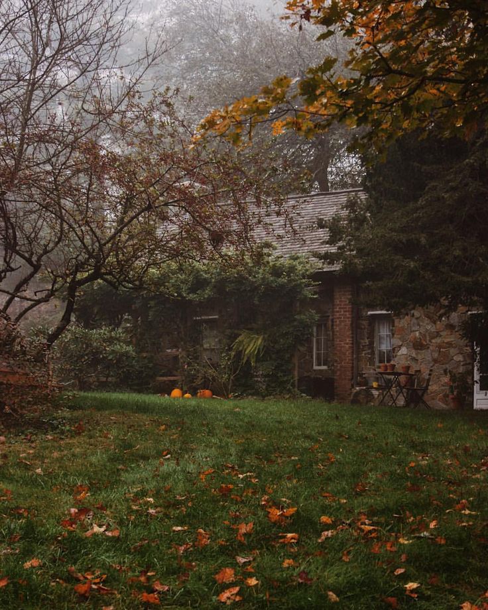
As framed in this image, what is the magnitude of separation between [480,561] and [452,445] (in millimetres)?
3992

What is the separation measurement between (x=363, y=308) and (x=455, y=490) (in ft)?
38.0

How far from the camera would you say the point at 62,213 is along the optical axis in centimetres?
949

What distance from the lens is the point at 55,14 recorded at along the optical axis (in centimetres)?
861

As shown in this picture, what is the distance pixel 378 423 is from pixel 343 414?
1.18 meters

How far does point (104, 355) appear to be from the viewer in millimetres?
16594

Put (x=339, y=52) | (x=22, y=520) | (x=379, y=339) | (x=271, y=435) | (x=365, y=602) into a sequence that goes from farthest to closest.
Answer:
(x=339, y=52) > (x=379, y=339) > (x=271, y=435) > (x=22, y=520) > (x=365, y=602)

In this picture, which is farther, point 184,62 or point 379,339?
point 184,62

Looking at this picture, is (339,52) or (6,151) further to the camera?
(339,52)

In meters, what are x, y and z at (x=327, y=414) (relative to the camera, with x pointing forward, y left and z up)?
(10.56, -1.36, -1.78)

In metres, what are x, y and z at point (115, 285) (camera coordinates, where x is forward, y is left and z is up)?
(11.00, 2.16, 0.33)

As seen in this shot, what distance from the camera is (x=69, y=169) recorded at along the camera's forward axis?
8.92 meters

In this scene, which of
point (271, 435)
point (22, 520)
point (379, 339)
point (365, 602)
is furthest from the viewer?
point (379, 339)

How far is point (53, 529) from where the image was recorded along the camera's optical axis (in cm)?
414

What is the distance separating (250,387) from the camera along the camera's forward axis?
52.9 ft

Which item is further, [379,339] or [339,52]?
[339,52]

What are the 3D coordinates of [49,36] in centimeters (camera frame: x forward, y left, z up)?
(876, 261, 360)

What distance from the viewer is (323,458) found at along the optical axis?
267 inches

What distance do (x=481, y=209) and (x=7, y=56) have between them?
7429 mm

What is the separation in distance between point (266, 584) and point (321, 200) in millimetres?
17087

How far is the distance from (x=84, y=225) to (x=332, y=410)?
5213mm

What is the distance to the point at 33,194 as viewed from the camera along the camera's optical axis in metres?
9.20

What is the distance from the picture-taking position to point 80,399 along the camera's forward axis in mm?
10953
